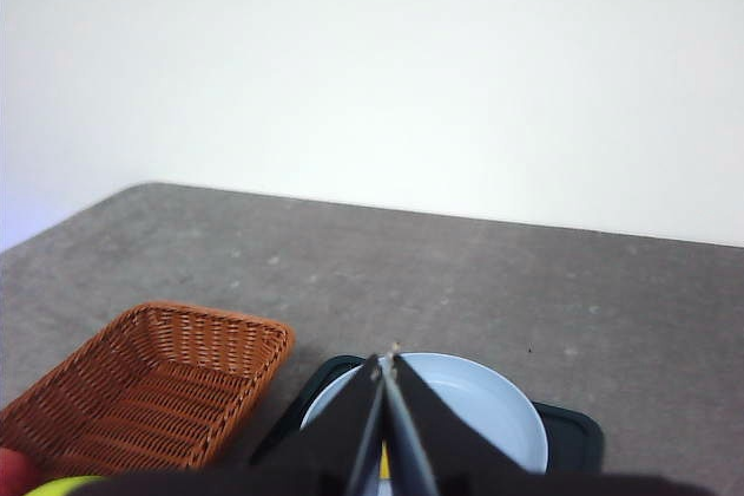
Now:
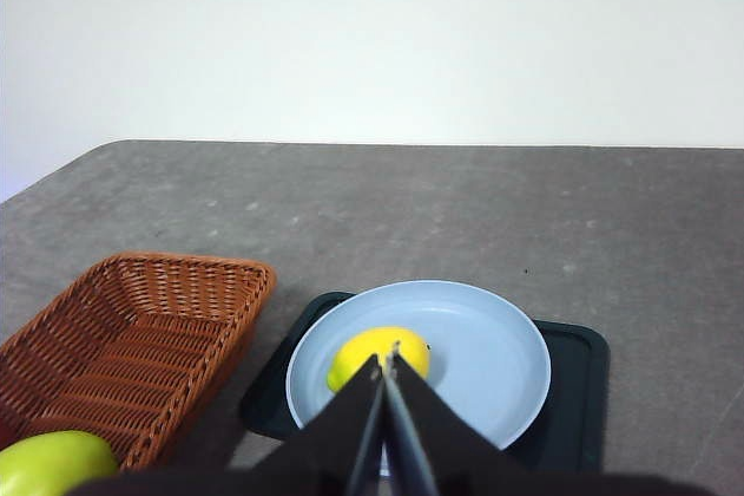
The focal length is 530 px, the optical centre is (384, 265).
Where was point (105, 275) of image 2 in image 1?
[134, 322]
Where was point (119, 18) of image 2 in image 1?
[166, 74]
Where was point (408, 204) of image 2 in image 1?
[421, 273]
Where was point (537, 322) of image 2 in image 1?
[536, 405]
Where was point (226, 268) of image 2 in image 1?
[249, 326]
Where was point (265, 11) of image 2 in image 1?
[303, 82]
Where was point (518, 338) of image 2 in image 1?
[518, 420]
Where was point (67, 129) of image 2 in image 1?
[103, 167]
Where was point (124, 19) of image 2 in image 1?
[171, 76]
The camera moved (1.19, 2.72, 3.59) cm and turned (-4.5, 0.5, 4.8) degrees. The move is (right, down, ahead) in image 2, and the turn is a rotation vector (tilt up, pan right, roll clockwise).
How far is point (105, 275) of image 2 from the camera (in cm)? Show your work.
Same point in image 1: (134, 322)
Lens distortion: small
Without the rotation = (134, 322) rotated by (4.5, -0.5, -4.8) degrees = (134, 301)
Shift in x = 134 - 105 = 29 px
Pixels from centre = 134 - 384 = -250 px
Depth = (focal length * move right - pixels from centre * move ahead) / shift = (530 * 1.19 - (-250) * 3.59) / 29 = (630.7 - (-897.5)) / 29 = 1528.2 / 29 = 52.7 cm
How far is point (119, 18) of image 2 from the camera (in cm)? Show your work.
Same point in image 1: (166, 74)
Lens distortion: small
Without the rotation = (166, 74) rotated by (4.5, -0.5, -4.8) degrees = (136, 45)
Shift in y = 45 - 18 = 27 px
Pixels from centre = 45 - 265 = -220 px
Depth = (focal length * move down - pixels from centre * move ahead) / shift = (530 * 2.72 - (-220) * 3.59) / 27 = (1441.6 - (-789.8)) / 27 = 2231.4 / 27 = 82.6 cm
